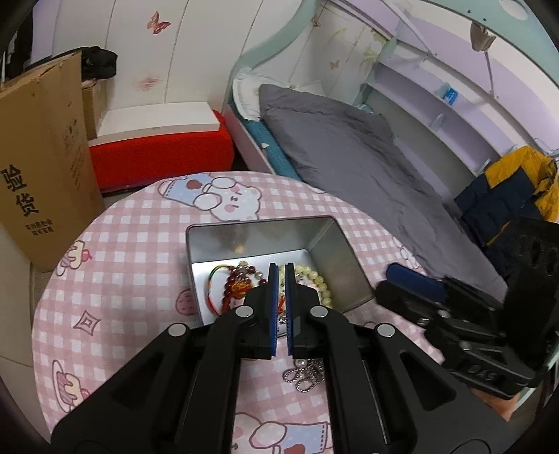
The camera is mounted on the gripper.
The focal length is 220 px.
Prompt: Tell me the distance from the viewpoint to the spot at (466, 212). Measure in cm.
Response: 95.0 cm

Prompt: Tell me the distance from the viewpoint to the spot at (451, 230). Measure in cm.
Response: 84.4 cm

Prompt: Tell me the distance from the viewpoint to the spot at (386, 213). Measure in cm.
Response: 76.9 cm

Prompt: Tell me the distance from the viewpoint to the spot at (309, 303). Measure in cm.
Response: 8.6 cm

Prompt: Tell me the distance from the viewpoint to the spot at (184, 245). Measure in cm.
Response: 20.8 cm

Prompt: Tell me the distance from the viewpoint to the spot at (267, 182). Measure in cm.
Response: 31.2 cm

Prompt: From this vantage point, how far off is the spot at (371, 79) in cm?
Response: 147.1 cm

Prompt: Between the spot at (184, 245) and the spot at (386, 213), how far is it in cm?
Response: 76.0 cm

